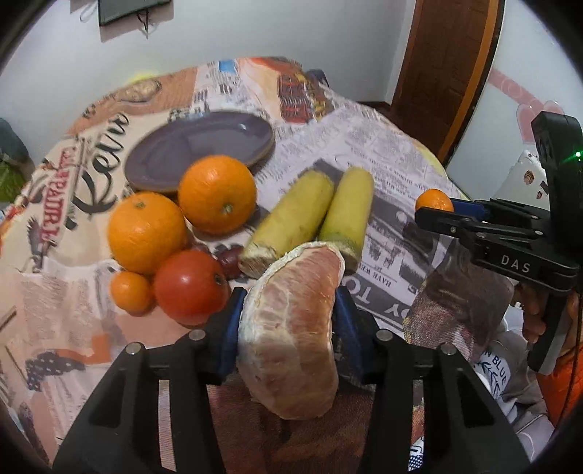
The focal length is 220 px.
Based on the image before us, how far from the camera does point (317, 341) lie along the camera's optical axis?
84 millimetres

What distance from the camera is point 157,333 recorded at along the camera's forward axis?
12.2 cm

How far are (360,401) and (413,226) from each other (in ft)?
0.571

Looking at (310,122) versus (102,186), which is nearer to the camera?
(102,186)

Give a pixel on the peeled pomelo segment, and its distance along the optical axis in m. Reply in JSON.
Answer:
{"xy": [292, 328], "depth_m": 0.085}

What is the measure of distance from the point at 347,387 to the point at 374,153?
279 millimetres

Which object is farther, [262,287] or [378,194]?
[378,194]

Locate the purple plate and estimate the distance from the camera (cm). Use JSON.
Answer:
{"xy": [200, 150], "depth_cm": 25.1}

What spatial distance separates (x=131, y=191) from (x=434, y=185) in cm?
37.3

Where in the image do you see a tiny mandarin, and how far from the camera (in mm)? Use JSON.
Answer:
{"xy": [130, 292], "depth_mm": 119}

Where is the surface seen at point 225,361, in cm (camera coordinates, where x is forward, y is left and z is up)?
(7.0, 2.4, -4.6)

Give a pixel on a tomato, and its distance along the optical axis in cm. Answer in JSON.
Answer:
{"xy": [190, 286], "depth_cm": 11.3}

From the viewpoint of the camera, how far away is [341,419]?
0.091m

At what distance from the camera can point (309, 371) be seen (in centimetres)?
7.7

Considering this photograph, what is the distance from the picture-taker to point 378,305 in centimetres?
15.2

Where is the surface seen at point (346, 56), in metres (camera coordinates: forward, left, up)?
(1.289, -0.419, 1.378)

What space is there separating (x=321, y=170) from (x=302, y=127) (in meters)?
0.100

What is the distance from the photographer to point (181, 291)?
0.360 ft

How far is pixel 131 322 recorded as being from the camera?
121 millimetres

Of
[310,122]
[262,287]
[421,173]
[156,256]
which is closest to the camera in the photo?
[262,287]

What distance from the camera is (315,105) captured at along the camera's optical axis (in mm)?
351
